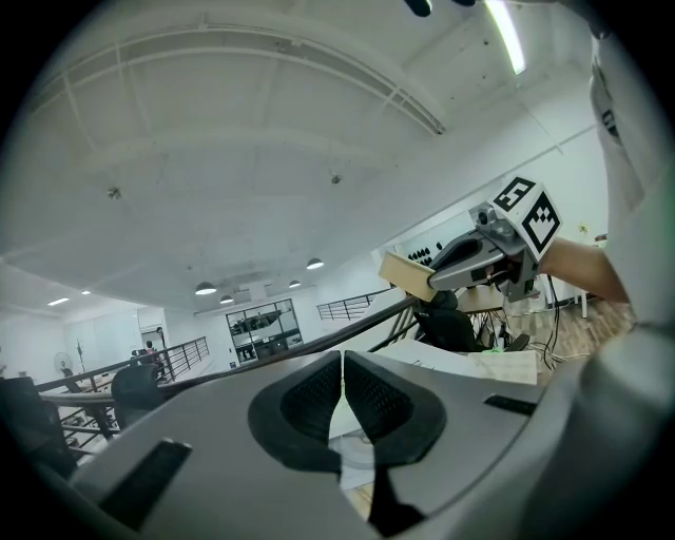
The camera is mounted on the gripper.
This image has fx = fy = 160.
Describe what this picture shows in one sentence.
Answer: A fisheye view from a gripper shows a white-walled indoor space with dark railings and hanging lights, while at the right a person's arm is by another gripper device that carries a marker cube and holds a tan, box-like object.
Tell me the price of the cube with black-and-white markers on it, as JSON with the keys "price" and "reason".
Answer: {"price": null, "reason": "The photo doesn't show what the cube costs."}
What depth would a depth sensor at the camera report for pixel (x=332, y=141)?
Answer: 7.5 ft
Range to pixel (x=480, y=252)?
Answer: 0.6 ft
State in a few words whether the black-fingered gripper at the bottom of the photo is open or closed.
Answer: Closed, or very nearly so.
